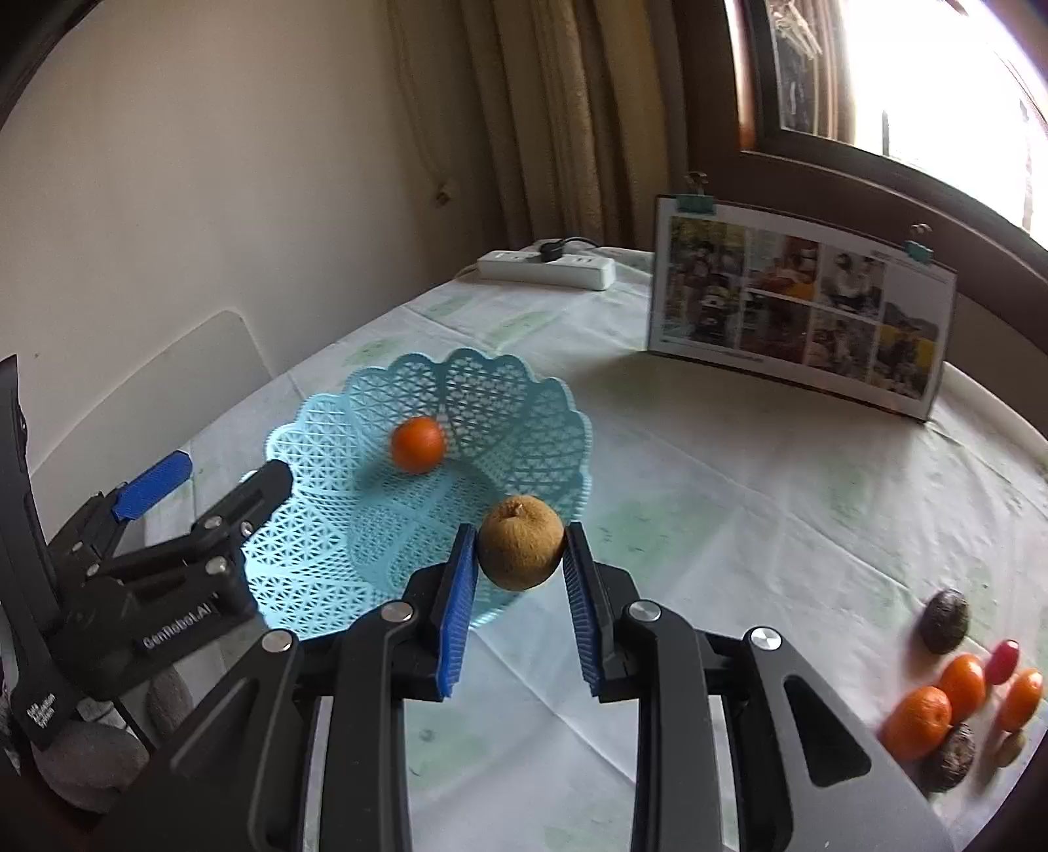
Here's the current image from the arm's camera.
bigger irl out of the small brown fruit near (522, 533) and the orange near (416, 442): the orange
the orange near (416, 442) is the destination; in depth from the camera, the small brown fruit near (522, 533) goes farther
